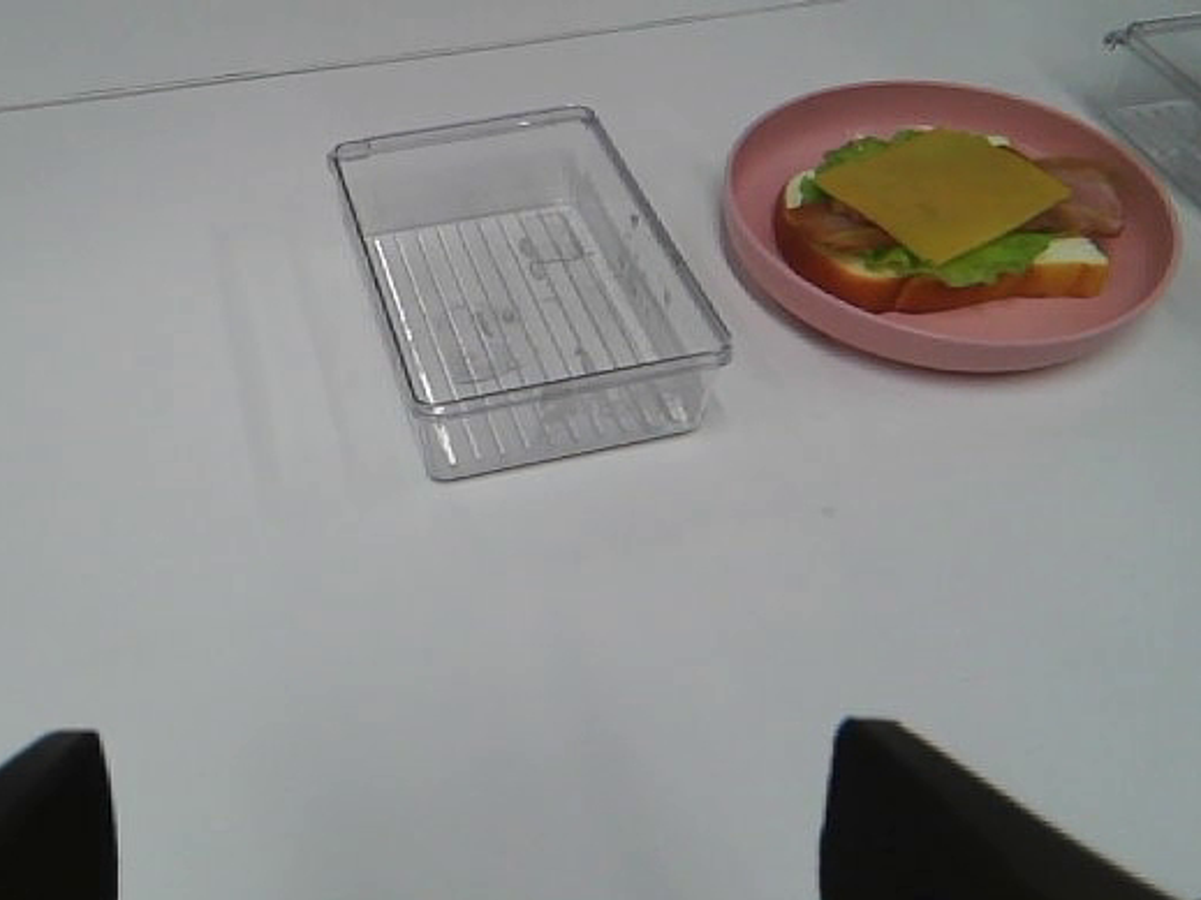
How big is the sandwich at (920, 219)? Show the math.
True size ≈ 16.1 cm
Edges: (776, 219), (1121, 219)
Apparent size = 1121 - 776 = 345 px
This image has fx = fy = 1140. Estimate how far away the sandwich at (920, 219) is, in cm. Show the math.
Depth = focal length · true size / apparent size = 1140 · 16.1 / 345 = 53.2 cm
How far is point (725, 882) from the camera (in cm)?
36.4
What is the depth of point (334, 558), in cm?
44.9
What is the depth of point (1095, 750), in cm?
39.4
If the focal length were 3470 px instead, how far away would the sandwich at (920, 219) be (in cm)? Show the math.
Depth = focal length · true size / apparent size = 3470 · 16.1 / 345 = 161.9 cm
